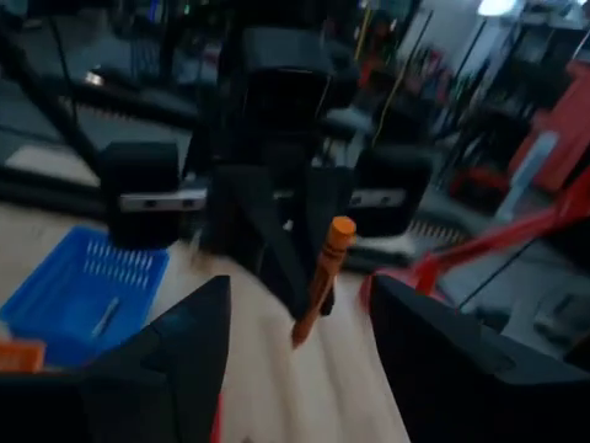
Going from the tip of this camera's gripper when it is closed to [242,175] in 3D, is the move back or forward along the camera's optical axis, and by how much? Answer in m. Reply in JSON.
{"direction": "forward", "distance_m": 0.095}

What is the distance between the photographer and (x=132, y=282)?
44.8 centimetres

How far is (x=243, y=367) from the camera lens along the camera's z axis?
0.423m

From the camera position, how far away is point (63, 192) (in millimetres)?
538

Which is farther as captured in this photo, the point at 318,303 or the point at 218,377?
the point at 318,303

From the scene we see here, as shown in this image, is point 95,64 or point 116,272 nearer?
point 116,272

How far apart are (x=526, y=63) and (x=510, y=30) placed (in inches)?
17.16

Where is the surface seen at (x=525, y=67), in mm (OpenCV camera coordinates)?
(2217, -1493, 4026)

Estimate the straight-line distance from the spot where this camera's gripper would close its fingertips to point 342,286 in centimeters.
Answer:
52.9

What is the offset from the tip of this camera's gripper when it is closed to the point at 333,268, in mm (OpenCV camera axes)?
(13, -1, 45)

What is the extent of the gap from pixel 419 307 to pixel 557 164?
470.3 centimetres

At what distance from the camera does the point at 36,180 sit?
0.535 metres

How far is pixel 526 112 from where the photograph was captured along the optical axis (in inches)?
157.47

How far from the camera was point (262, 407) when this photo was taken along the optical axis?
390mm

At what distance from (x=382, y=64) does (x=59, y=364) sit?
5097mm

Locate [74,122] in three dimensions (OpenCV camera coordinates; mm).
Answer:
(-276, -124, 478)

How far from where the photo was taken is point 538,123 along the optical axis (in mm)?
3955

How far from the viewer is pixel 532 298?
107.04 inches

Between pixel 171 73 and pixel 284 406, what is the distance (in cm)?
86.6

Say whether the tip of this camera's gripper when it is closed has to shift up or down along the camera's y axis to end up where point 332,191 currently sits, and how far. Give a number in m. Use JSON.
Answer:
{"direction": "up", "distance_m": 0.035}

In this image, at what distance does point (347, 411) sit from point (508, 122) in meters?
4.337

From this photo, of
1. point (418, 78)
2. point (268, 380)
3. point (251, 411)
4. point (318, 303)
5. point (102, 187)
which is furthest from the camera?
point (418, 78)

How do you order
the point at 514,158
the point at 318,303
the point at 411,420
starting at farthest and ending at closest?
the point at 514,158, the point at 318,303, the point at 411,420

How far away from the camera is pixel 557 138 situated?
3.875 metres

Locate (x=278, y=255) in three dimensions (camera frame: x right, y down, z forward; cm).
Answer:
(-0.8, 1.6, 18.4)

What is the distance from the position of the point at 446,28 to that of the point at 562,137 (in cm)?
167.9
